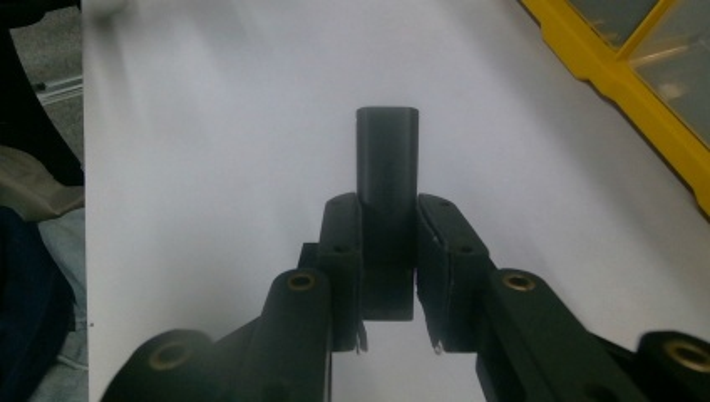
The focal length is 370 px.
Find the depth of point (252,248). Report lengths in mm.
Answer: 217 millimetres
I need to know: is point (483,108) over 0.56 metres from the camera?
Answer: No
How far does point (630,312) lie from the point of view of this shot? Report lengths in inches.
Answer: 7.7 inches
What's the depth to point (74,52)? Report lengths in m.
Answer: 1.261 metres
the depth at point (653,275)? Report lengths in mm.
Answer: 206 millimetres
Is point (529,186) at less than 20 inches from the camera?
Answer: Yes
